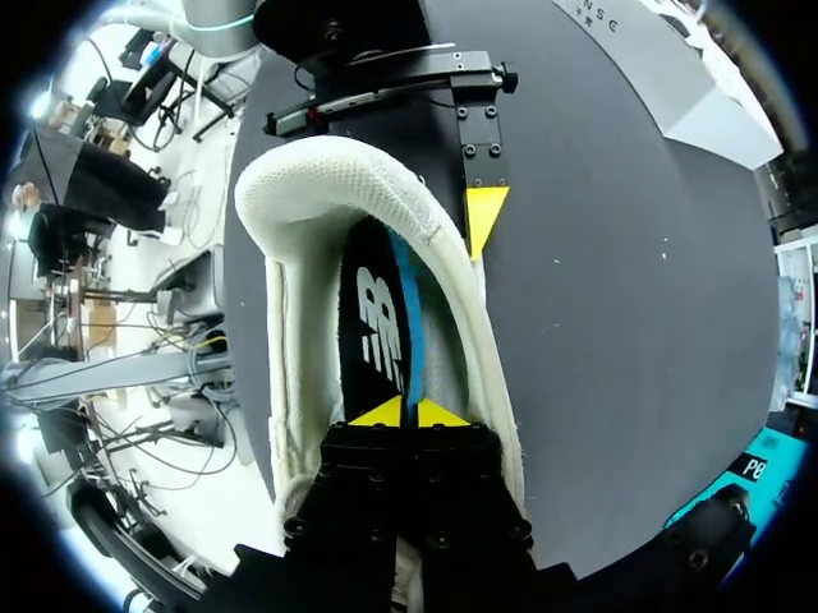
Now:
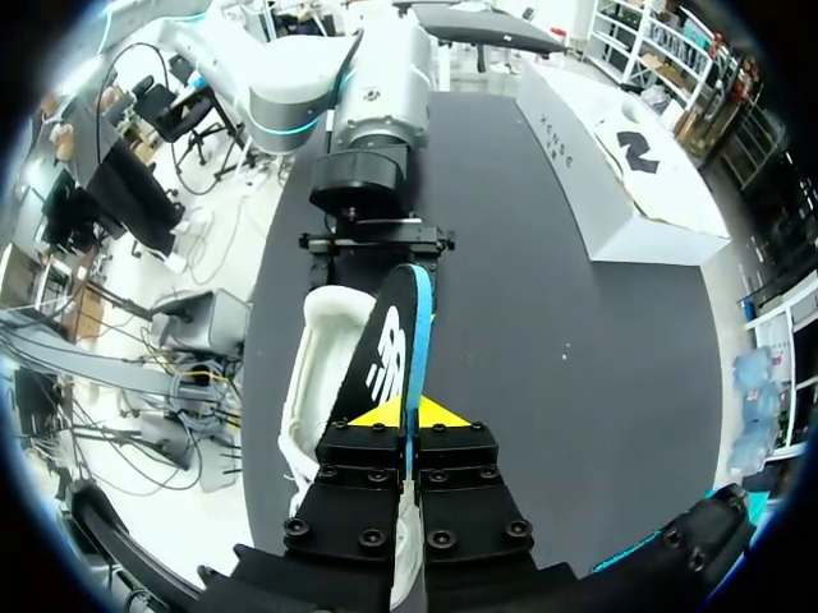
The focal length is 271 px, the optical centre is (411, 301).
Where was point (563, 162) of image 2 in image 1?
[604, 28]
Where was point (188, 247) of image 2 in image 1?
[181, 215]
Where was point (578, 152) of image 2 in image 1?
[623, 14]
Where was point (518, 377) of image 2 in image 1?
[620, 286]
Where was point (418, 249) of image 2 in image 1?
[462, 83]
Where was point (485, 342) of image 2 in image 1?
[573, 236]
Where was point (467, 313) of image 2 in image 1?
[540, 193]
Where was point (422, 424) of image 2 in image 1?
on the gripper
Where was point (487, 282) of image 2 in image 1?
[557, 151]
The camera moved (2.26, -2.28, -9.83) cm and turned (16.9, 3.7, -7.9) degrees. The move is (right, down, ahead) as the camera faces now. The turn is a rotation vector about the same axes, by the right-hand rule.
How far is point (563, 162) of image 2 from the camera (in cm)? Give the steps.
Match in image 1: (604, 28)
Lens distortion: too large to triangulate
Depth ≈ 30.1 cm
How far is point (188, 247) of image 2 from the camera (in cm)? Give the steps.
Match in image 1: (181, 215)
Lens distortion: too large to triangulate
Depth ≈ 130.7 cm
